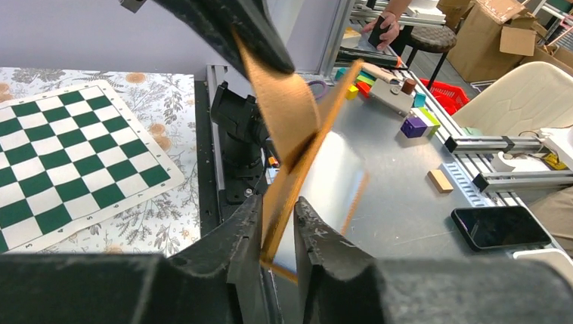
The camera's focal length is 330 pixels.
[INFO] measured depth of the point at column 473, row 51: 2.820 meters.
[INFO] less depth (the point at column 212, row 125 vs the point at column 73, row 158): The point at column 73, row 158.
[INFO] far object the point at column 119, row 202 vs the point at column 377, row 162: The point at column 377, row 162.
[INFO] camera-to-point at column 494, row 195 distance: 0.648 meters.
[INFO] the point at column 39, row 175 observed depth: 0.483 meters.
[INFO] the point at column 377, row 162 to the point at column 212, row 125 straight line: 0.337 meters.
